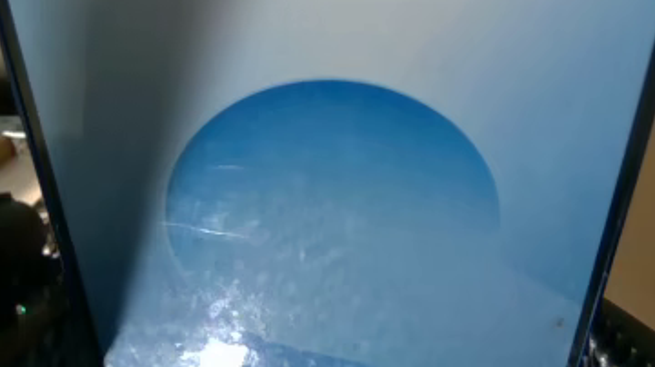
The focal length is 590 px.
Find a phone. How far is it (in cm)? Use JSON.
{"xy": [337, 6], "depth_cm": 6.5}
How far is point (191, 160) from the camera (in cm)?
7.3
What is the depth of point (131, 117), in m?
0.071
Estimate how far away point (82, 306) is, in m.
0.085
